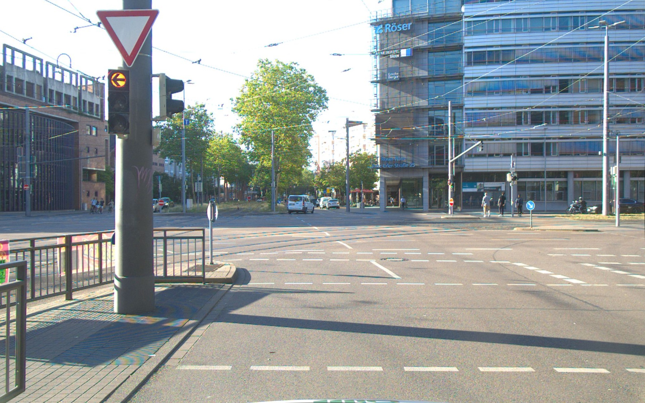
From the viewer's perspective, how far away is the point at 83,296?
343 inches

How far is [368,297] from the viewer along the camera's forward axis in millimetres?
8642

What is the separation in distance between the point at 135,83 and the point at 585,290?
26.2ft

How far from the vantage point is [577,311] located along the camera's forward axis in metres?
7.74

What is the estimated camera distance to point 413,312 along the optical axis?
7573mm

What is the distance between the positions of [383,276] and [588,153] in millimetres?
55791

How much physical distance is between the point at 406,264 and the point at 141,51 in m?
7.99

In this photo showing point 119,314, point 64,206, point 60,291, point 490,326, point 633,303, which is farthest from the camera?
point 64,206

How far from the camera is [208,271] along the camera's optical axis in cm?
1088

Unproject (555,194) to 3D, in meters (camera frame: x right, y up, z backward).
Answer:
(27.31, 0.46, -65.00)

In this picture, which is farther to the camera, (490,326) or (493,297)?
(493,297)

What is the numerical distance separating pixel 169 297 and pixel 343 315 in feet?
9.50

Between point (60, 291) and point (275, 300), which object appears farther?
point (60, 291)

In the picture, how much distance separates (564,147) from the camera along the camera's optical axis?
59.2 meters

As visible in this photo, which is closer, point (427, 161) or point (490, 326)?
point (490, 326)

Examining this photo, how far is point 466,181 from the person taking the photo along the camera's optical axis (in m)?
62.8

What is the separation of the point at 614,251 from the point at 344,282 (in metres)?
10.5

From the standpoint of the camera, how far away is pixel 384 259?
14.2 meters

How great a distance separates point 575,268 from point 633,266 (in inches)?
61.5

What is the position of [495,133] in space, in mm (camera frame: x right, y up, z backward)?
(18515, 6868, -59967)

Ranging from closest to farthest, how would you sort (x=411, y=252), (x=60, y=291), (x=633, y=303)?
(x=633, y=303) < (x=60, y=291) < (x=411, y=252)

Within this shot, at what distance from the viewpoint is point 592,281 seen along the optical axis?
1054 centimetres

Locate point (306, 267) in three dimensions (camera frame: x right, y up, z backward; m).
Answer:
(-0.49, -1.51, -12.35)
